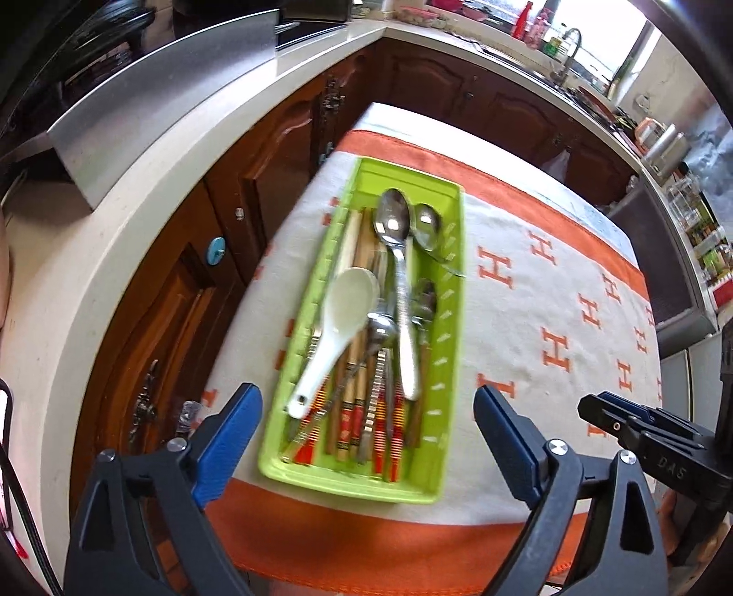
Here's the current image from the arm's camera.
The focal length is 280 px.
Between the surface at (417, 498) and the surface at (400, 175), the lens is nearest to the surface at (417, 498).
From the lens, the surface at (287, 246) is about 261 mm away.
In the real scene, the surface at (400, 175) and the surface at (434, 306) are separated by 149 mm, point to point.
Between the surface at (466, 482) and the surface at (441, 250), the one that comes first in depth is the surface at (466, 482).
The surface at (434, 306) is at a depth of 245 mm.
